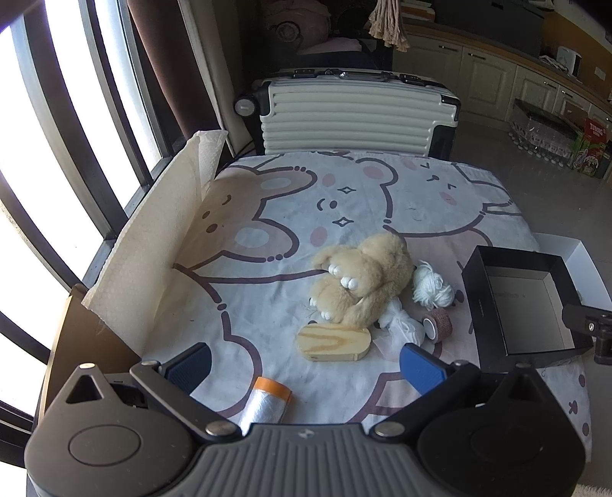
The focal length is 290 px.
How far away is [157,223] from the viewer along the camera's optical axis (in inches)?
15.54

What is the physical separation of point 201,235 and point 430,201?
47.1 centimetres

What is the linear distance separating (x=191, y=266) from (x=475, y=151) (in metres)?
1.256

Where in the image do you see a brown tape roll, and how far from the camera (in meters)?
(438, 324), 0.333 meters

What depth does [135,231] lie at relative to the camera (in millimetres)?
351

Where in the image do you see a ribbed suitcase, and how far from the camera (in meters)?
[352, 115], 0.577 meters

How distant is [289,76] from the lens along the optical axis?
22.52 inches

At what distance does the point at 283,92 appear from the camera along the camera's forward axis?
539 mm

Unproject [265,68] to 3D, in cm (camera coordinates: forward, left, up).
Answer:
(70.8, 12.4, 65.8)

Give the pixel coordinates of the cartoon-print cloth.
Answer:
(268,214)

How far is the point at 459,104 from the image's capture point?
0.515 metres

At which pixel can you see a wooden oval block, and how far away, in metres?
[335,342], 0.350 metres

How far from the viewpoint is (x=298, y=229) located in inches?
19.82

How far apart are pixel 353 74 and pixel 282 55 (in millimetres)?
284

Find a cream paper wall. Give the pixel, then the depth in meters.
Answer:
[153, 245], 0.387 meters

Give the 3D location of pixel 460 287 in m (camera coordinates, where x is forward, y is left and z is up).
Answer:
(0.410, -0.249, -0.014)

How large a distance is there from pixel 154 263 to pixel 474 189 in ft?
2.250

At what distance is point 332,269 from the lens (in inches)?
14.98

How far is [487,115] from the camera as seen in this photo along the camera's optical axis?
46.15 inches

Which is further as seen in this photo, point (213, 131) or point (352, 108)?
point (352, 108)

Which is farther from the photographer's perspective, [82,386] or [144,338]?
[144,338]

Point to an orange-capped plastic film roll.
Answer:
(266,400)

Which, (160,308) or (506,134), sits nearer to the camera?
(160,308)
